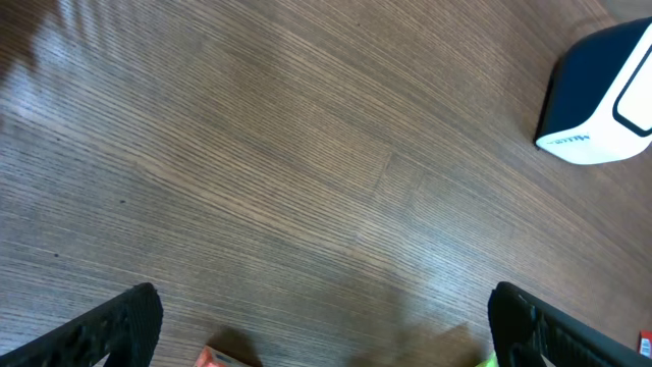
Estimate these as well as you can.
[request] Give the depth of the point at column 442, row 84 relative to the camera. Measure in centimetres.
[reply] 29.5 cm
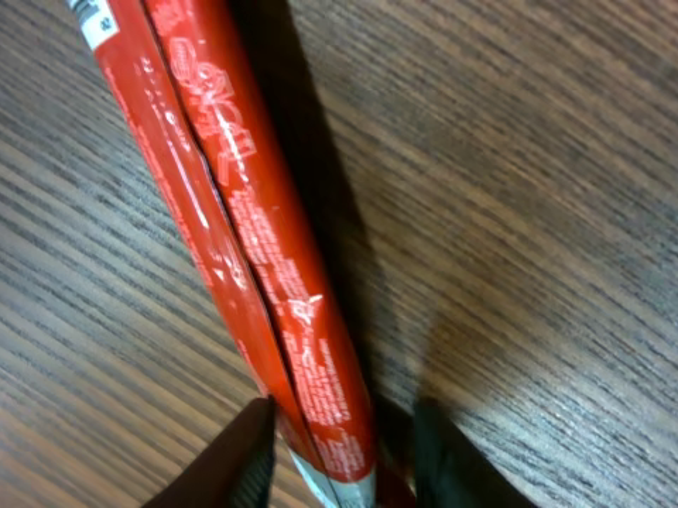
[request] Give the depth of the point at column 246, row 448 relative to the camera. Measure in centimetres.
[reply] 7.1 cm
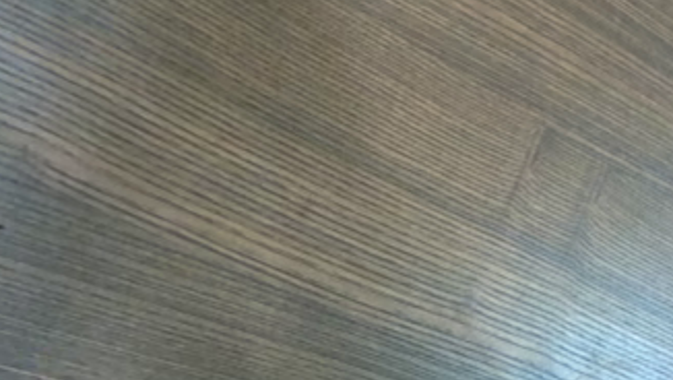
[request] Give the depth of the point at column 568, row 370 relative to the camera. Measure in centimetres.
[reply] 27.8 cm
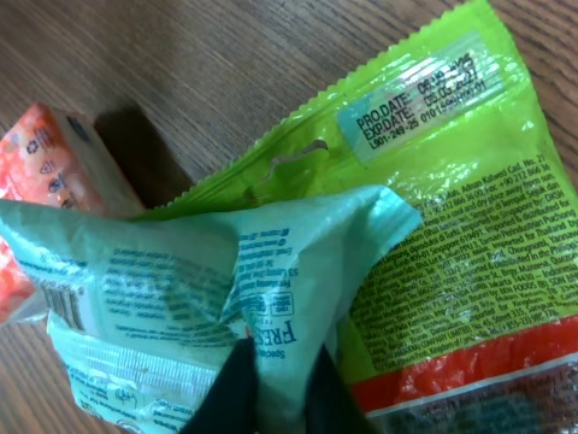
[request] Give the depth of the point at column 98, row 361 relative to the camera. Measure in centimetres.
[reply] 9.9 cm
